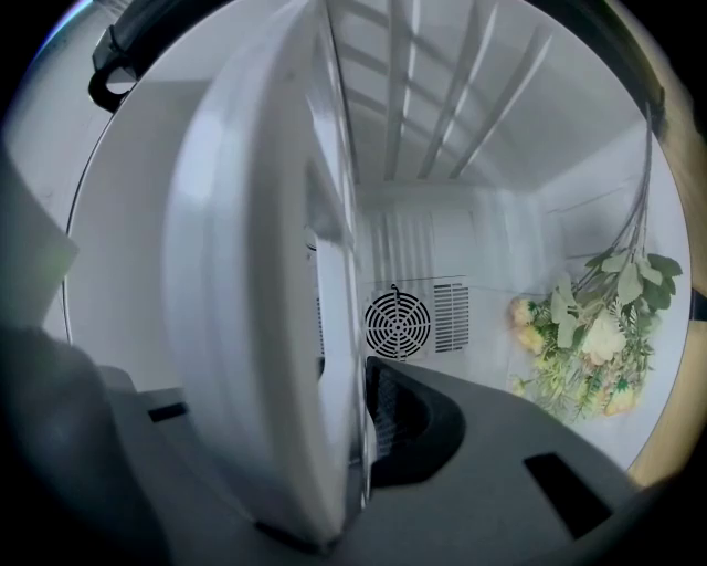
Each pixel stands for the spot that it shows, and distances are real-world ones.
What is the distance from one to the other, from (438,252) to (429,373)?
0.535 ft

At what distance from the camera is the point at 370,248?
0.660ft

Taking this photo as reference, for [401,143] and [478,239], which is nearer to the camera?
[401,143]

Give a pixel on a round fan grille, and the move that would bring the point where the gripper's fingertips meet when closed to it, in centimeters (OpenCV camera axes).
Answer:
(399, 322), offset (6.1, -0.2, 8.8)

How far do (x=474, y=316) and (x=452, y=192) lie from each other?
170 millimetres

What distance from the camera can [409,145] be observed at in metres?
0.13

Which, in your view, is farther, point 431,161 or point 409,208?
point 409,208

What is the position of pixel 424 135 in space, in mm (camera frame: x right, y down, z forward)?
(68, -140, 125)

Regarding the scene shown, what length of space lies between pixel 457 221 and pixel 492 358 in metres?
0.20

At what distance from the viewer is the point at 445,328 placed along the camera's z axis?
0.632 ft

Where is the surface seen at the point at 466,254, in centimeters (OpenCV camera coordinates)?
(14.8, -3.3, 19.5)

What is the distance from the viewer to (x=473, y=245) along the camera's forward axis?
194 mm

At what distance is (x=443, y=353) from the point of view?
192mm

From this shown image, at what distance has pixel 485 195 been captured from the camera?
0.19 meters

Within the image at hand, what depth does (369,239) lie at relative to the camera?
0.662 ft

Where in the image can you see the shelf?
(265, 310)

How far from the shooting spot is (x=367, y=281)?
199 millimetres

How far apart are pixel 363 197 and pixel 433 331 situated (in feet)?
0.63
